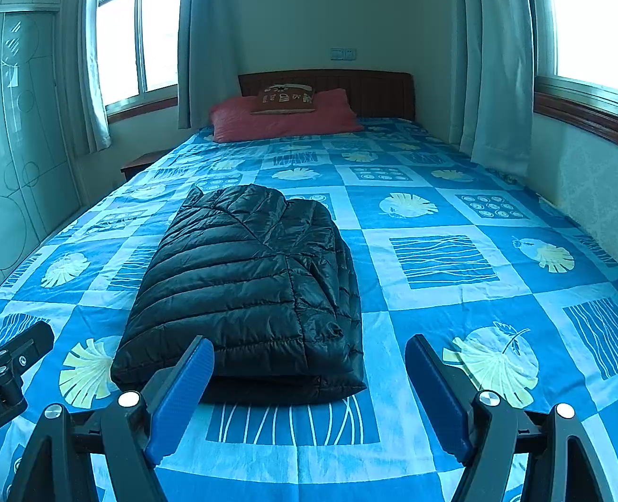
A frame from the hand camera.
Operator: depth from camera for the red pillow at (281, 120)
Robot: Around 142.1 cm
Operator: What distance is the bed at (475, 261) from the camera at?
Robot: Around 43.3 cm
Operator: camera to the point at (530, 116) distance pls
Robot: Around 58.0 cm
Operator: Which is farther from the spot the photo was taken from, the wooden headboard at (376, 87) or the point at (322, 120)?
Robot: The wooden headboard at (376, 87)
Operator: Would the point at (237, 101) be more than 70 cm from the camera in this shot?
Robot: Yes
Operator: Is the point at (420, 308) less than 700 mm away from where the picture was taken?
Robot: Yes
